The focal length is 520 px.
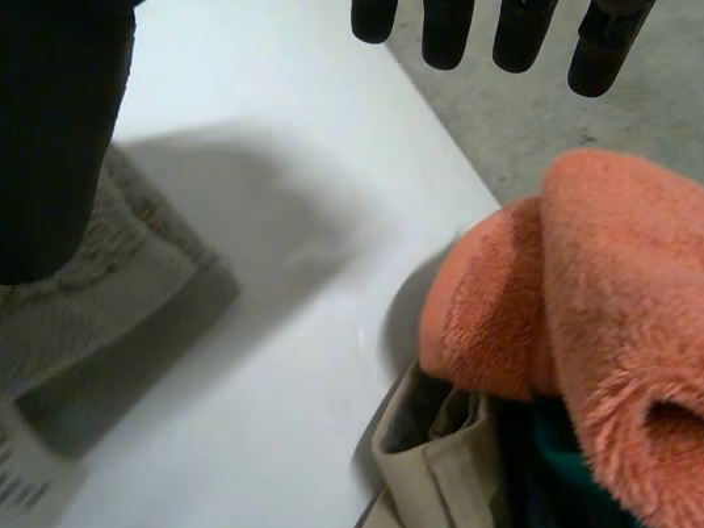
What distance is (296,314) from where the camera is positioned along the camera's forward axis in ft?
0.671

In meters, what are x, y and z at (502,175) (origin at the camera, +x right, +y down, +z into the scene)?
(0.163, -0.096, 0.557)

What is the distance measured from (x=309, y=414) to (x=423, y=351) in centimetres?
5.2

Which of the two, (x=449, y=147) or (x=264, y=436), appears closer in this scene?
(x=264, y=436)

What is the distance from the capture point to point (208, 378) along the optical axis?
160mm

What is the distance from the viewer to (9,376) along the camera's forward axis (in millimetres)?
119

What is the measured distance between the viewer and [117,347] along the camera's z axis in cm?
14.3

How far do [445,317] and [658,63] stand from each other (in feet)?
1.362

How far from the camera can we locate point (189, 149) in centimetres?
20.8

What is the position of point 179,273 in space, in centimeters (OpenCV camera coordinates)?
(-5.7, 0.3, 17.0)

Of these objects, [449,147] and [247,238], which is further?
[449,147]

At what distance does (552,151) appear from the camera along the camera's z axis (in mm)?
530

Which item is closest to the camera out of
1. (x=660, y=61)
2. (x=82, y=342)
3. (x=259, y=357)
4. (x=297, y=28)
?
(x=82, y=342)

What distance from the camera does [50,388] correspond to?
0.125m

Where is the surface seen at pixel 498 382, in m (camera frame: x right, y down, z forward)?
(0.053, 0.043, 0.190)

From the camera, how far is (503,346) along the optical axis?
189 millimetres

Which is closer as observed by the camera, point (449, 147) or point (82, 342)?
point (82, 342)

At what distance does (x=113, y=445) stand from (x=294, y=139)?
0.187 meters

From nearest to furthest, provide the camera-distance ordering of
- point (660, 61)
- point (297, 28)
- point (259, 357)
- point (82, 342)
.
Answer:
point (82, 342) → point (259, 357) → point (297, 28) → point (660, 61)

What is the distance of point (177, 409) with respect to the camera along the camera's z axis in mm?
148

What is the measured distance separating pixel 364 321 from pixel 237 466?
98 mm

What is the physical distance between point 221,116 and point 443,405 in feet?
0.538

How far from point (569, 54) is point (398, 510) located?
1.525 feet
